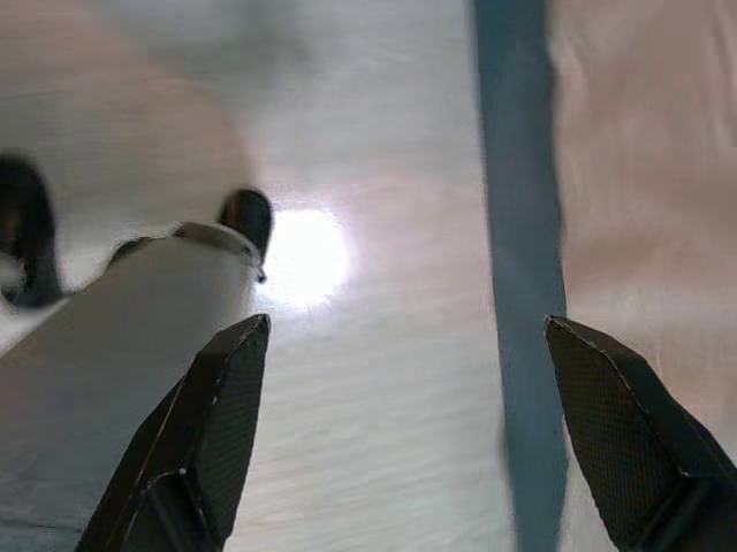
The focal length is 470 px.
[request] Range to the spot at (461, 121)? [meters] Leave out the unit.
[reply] 0.555
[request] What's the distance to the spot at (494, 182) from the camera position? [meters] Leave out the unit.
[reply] 0.571
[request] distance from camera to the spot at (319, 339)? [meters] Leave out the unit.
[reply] 0.595
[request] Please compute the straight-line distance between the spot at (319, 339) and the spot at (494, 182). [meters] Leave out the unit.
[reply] 0.293
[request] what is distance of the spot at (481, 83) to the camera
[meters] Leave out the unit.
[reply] 0.542
